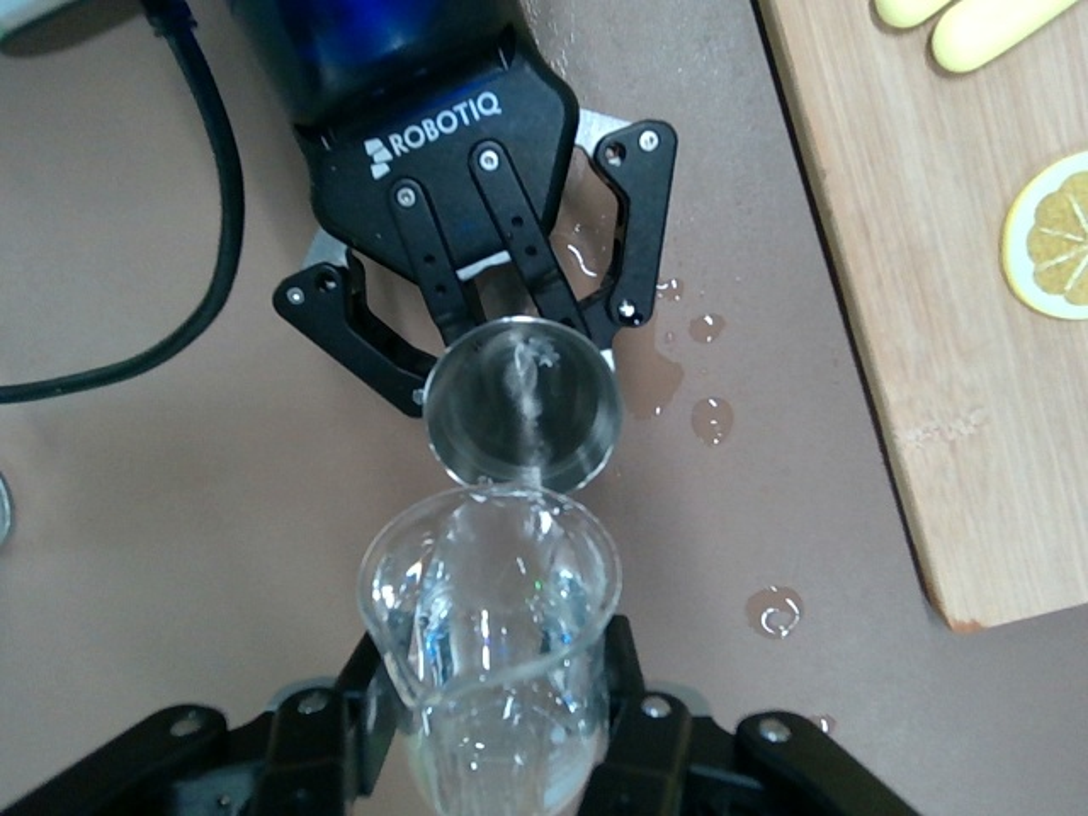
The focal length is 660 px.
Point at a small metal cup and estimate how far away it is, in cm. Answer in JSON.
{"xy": [522, 407], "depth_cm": 15.0}
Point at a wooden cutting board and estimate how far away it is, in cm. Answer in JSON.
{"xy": [920, 153], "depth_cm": 23.6}
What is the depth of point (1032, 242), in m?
0.236
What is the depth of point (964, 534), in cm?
26.8
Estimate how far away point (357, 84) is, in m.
0.134
